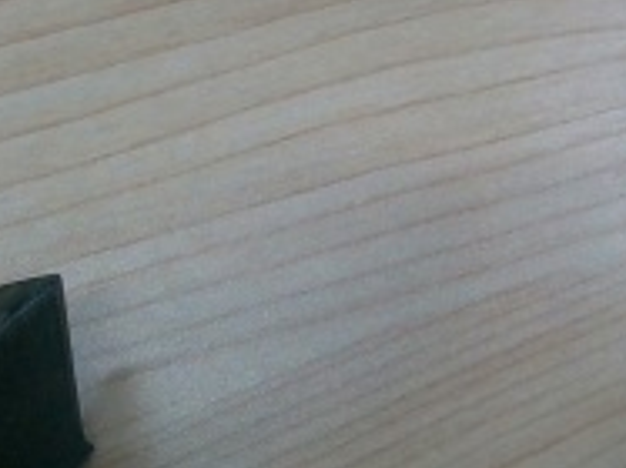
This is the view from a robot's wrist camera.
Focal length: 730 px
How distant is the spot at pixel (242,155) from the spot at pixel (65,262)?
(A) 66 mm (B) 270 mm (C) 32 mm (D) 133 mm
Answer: C
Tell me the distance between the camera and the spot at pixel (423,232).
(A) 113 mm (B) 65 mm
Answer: A
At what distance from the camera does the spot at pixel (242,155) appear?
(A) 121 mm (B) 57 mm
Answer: A
